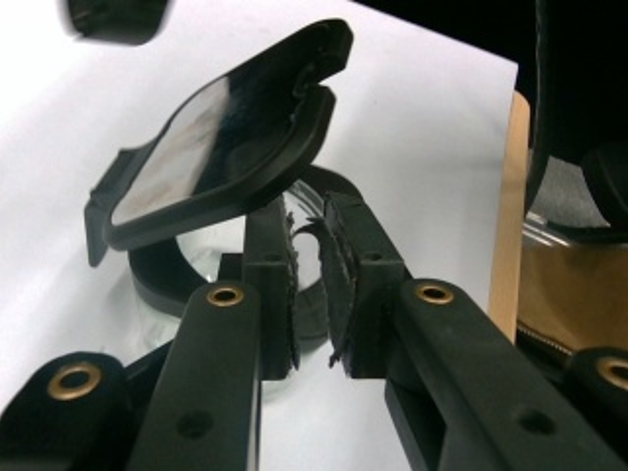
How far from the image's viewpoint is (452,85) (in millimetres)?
408

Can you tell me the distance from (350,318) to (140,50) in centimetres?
32.1

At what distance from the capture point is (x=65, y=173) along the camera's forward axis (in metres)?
0.237

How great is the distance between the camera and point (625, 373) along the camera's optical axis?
0.065m

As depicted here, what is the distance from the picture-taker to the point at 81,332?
0.190 m

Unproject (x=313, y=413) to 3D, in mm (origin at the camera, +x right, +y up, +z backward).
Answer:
(-1, -83, -199)

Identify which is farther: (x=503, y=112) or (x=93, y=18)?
(x=503, y=112)

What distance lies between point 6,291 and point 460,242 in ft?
0.861

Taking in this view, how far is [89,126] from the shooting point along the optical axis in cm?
26.3

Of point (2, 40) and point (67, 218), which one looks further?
point (2, 40)

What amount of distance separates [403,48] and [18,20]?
13.31 inches

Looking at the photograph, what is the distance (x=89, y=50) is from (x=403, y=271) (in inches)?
12.83

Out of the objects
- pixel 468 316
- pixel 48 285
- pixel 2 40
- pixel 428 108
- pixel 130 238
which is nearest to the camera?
pixel 468 316

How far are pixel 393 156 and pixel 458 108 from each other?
105mm

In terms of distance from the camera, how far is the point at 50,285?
0.198 m

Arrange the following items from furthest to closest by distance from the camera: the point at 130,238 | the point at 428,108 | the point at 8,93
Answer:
the point at 428,108 → the point at 8,93 → the point at 130,238

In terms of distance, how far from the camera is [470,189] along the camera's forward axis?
1.062ft

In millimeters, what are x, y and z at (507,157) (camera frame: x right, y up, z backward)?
(155, 63, -359)

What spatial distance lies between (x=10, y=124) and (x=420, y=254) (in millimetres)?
268

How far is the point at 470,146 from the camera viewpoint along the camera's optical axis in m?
0.357

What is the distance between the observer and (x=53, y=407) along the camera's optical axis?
52 mm

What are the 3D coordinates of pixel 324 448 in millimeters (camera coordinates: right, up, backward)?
(4, -95, -191)

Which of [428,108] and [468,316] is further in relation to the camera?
[428,108]
